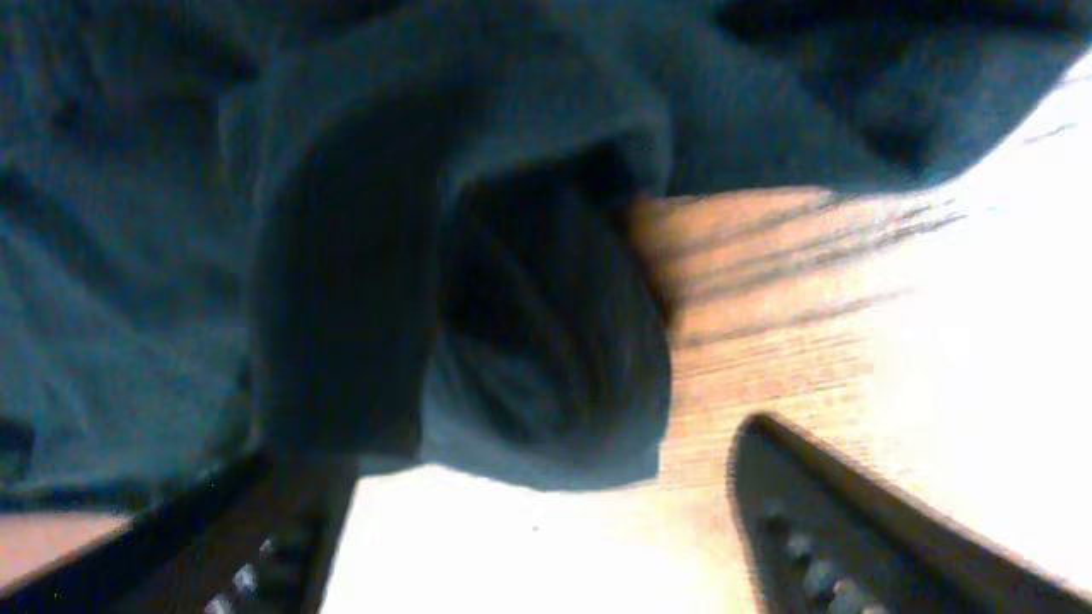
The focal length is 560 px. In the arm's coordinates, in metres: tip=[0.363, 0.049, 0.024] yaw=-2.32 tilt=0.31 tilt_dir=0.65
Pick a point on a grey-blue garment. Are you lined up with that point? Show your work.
Grey-blue garment: pixel (319, 181)
Where the gripper would land: (572, 438)
Offset right in the picture ≈ -0.048 m
Offset up in the picture ≈ 0.051 m
Picture right, in the arm's axes = (cos(yaw), sin(yaw)) = (cos(-2.32), sin(-2.32)) = (-0.681, -0.732)
Picture up, in the arm's axes = (-sin(yaw), cos(yaw)) = (0.732, -0.681)
Move = offset right × picture right + offset up × picture up = -0.048 × (-0.681, -0.732) + 0.051 × (0.732, -0.681) = (0.070, 0.000) m
Target = tip + move = (0.363, 0.049) + (0.070, 0.000) = (0.433, 0.049) m
Length of the move = √(0.070² + 0.000²) = 0.070 m
Lined up (within 0.02 m)? 0.070 ≥ 0.02, so no
